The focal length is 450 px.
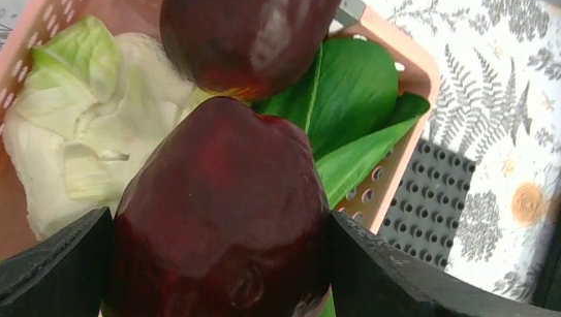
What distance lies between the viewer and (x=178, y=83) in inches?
8.44

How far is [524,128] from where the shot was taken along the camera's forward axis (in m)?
0.422

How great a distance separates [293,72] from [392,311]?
0.132 metres

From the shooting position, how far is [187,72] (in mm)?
206

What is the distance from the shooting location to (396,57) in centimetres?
26.7

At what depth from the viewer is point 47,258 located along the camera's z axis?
92 millimetres

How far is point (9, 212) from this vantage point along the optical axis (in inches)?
9.68

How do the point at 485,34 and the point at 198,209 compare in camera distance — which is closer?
the point at 198,209

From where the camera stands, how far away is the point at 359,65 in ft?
0.841

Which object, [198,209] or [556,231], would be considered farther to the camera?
[556,231]

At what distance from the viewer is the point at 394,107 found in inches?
10.87

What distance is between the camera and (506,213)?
417mm

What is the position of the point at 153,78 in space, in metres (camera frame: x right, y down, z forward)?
(-0.061, -0.038, 0.207)

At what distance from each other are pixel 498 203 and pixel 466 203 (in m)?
0.036

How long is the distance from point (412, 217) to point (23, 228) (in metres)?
0.281

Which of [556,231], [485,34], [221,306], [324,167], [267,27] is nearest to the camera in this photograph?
[221,306]

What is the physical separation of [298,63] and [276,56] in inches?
0.53

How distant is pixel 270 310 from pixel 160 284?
0.029 metres

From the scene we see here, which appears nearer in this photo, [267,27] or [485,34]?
[267,27]

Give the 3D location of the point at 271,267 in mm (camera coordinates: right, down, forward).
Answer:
(-3, 28, 116)

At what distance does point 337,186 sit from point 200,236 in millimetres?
140

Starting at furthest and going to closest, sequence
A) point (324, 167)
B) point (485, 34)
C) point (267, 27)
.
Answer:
point (485, 34) > point (324, 167) > point (267, 27)

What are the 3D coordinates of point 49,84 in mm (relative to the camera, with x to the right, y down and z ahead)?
(-102, -33, 185)
